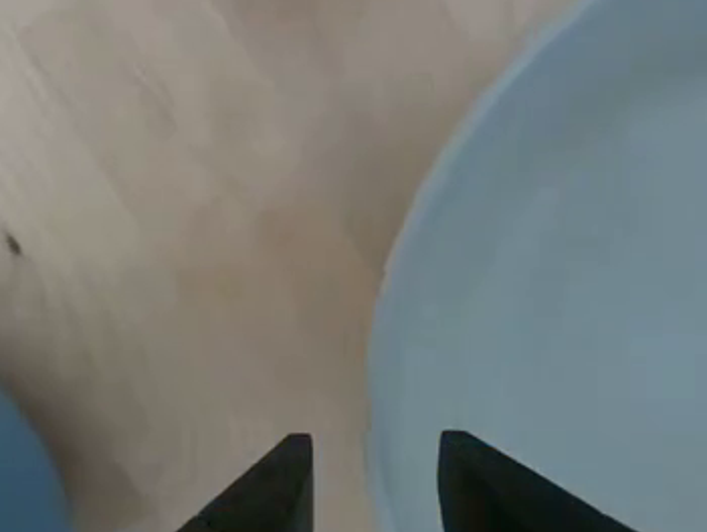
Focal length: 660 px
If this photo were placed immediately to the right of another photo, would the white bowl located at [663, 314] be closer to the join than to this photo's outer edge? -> no
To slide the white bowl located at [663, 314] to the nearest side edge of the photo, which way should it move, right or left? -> right
